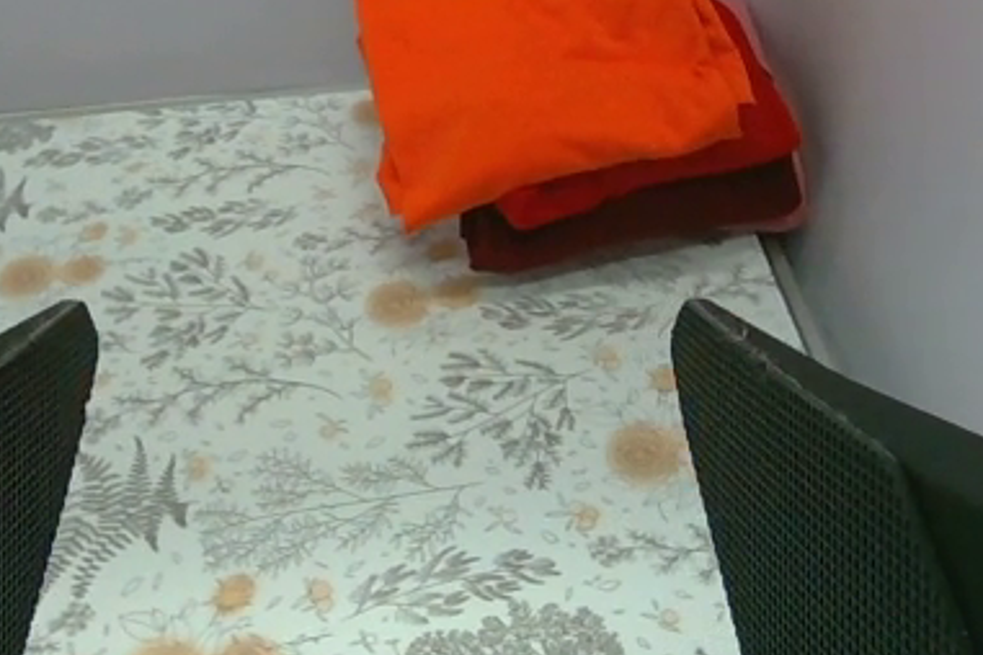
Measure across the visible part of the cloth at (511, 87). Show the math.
Real span ~ 22.4 cm
Endpoints: (377, 107), (739, 55)
Span in the image = sqrt((739 - 377)**2 + (107 - 55)**2) = 366 px
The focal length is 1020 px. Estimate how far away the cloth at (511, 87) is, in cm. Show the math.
Distance from the camera = focal length * real span / span in the image = 1020 * 22.4 / 366 = 62.4 cm
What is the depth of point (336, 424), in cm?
59.5
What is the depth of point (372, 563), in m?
0.530
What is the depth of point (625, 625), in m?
0.494
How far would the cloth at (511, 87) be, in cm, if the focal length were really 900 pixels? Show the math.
Distance from the camera = focal length * real span / span in the image = 900 * 22.4 / 366 = 55.1 cm
